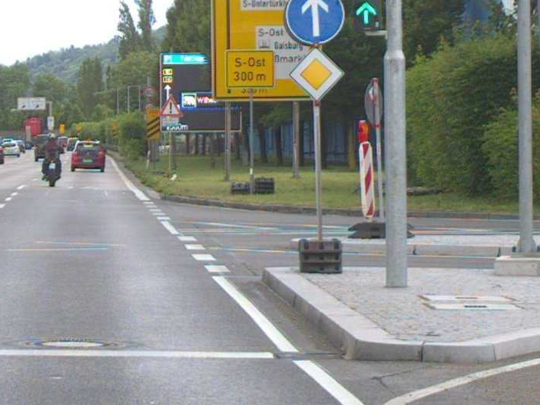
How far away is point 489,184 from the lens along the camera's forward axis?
57013mm

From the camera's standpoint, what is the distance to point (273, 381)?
16983 millimetres

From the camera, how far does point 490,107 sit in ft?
183

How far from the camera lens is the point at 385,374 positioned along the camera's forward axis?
17.5 meters

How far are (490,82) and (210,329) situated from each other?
34.9 metres

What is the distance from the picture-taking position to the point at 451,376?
1741 cm

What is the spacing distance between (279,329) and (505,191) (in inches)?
1404

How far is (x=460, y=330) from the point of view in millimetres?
19654

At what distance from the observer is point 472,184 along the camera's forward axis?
59161 mm

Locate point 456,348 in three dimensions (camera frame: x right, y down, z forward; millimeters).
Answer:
(1279, 996, 18228)

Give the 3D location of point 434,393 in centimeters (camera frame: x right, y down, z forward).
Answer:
(101, 116, 1626)

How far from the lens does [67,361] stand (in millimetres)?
18481

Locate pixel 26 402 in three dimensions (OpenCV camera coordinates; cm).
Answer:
(-143, 116, 1540)

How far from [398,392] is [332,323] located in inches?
233

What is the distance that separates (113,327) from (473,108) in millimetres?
35878

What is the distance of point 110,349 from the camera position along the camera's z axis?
19.5m

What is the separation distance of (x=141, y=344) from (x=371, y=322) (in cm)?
179
